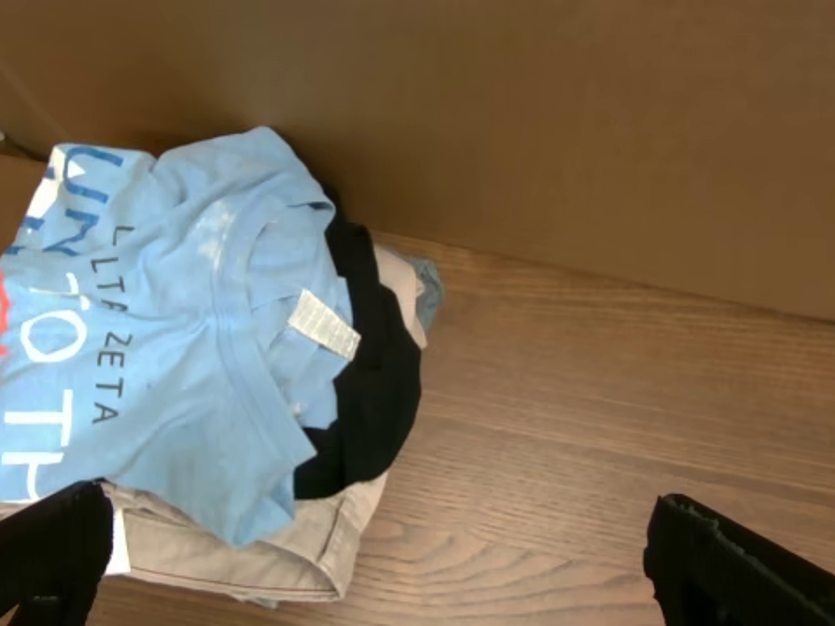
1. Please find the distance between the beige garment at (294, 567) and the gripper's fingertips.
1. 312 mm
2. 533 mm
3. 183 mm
1. 312 mm
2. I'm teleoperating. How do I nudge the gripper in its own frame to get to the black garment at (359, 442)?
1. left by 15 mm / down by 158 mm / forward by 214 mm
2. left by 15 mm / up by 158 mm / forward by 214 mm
1. left by 15 mm / down by 158 mm / forward by 214 mm
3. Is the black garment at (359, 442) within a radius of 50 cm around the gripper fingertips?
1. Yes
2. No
1. Yes
